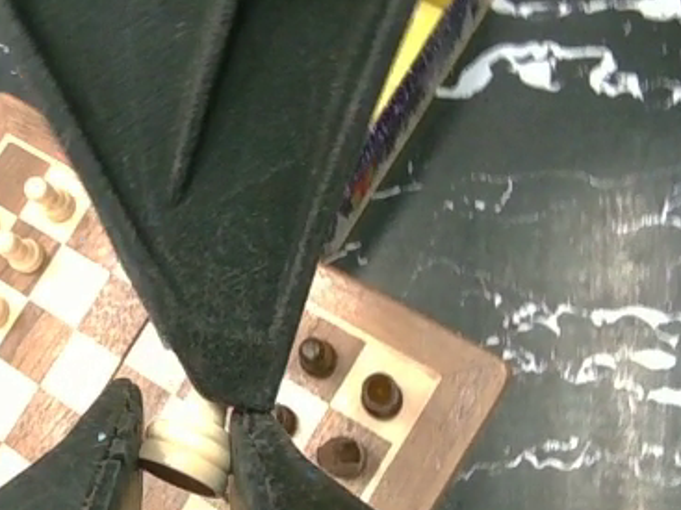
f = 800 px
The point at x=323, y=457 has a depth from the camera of 12.6 in.
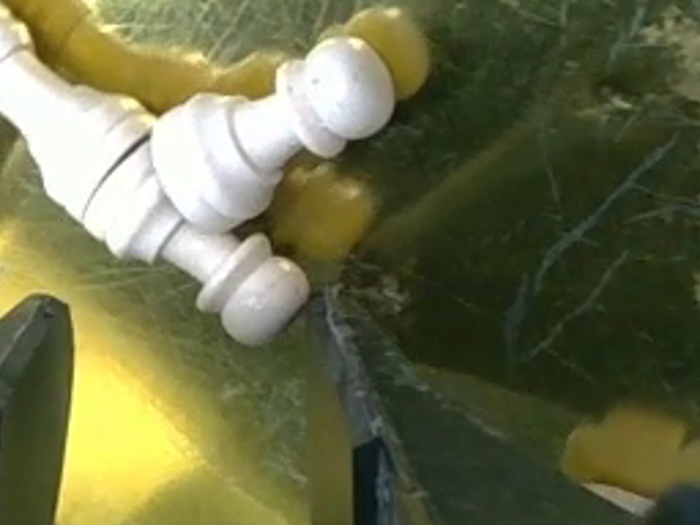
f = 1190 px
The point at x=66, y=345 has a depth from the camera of 5.9 in.
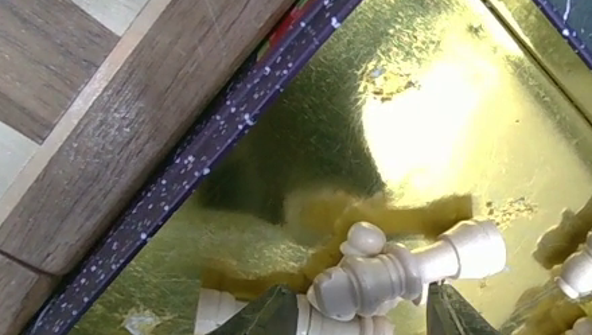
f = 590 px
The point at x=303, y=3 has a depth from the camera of 4.9 in.
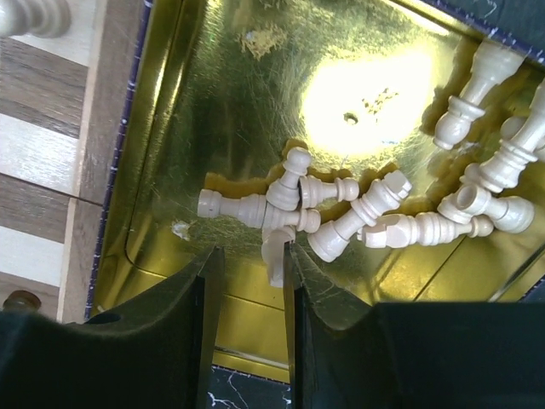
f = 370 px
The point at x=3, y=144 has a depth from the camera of 5.8 in.
